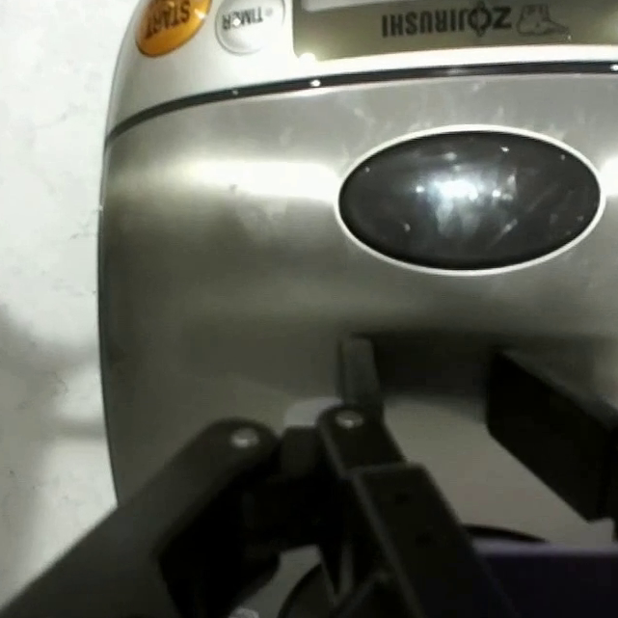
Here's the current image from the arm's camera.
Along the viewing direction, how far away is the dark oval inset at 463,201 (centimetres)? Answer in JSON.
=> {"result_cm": 16.1}
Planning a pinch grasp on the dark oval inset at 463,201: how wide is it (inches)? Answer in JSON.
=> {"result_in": 1.2}
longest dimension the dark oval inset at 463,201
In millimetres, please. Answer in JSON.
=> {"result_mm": 58}
